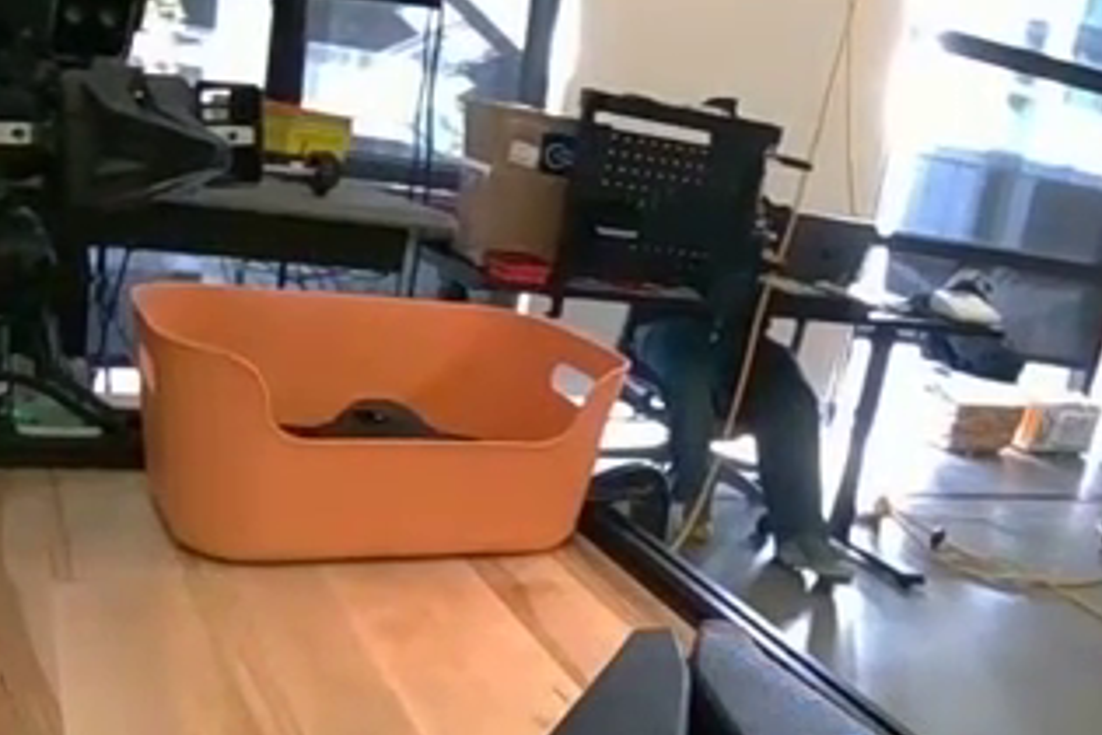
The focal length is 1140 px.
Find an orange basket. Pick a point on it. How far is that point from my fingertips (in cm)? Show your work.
Where the fingertips would meet: at (697, 673), depth ≈ 10.9 cm
Orange basket: at (421, 484), depth ≈ 62.4 cm
Ahead = object depth − fingertip depth = 62.4 − 10.9 = 51.5 cm
Right of the fingertips ≈ -10.1 cm
Down from the fingertips ≈ -1.6 cm
Total distance = √(ahead² + right² + down²) = √(51.5² + (-10.1)² + (-1.6)²) = 52.5 cm
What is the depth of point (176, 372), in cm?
56.4
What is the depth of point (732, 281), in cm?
264.8
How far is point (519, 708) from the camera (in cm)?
50.8
